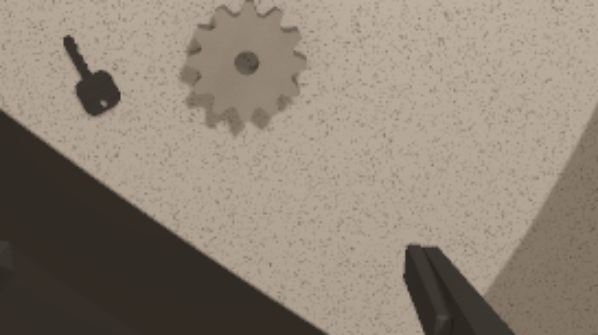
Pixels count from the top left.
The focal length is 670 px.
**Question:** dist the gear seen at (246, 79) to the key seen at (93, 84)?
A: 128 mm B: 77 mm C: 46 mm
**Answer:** B

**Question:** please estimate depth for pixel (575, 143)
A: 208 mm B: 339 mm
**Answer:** B

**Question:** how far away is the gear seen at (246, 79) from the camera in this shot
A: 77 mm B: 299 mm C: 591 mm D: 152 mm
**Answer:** B

